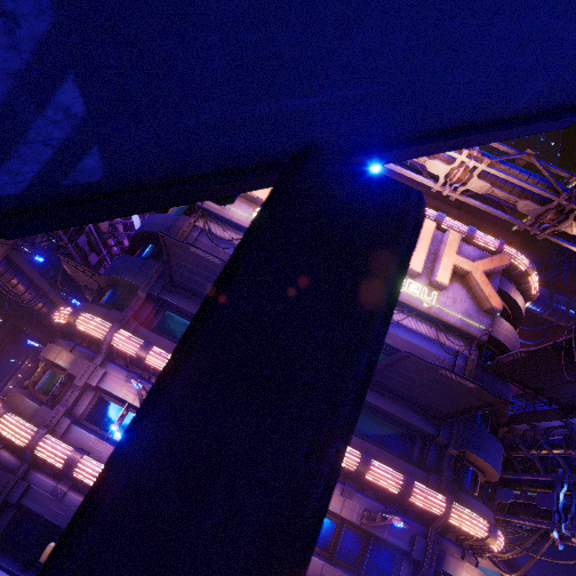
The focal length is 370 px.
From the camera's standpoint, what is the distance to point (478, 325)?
57.8 feet

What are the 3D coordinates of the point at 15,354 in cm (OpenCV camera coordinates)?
(-3440, 841, 4310)

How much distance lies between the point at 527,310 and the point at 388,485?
178 feet

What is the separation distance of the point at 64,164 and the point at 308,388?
2067mm

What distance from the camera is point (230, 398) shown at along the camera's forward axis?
48 centimetres

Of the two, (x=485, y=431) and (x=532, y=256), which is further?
(x=532, y=256)

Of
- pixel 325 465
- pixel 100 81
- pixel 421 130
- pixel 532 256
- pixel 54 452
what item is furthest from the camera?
pixel 532 256

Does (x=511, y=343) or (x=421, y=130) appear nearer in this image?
(x=421, y=130)

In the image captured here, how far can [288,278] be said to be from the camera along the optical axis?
575 mm

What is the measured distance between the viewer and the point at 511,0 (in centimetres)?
218

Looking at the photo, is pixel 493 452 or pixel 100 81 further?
pixel 493 452

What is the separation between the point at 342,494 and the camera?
14792 millimetres

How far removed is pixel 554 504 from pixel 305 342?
76.9 ft

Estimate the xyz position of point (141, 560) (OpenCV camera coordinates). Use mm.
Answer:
(-163, 301, 388)

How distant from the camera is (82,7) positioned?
4.45 feet

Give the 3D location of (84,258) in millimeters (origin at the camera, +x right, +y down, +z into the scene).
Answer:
(-15801, -2249, 26931)

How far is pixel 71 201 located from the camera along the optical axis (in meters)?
2.17

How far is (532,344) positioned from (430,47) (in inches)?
2667

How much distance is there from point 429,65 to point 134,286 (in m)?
16.6

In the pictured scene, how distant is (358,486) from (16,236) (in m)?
16.3

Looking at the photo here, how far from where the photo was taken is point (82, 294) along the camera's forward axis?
41.9m

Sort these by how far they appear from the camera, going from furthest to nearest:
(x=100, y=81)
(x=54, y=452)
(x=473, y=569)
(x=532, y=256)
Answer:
(x=532, y=256) > (x=473, y=569) > (x=54, y=452) > (x=100, y=81)

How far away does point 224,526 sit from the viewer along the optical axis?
42cm
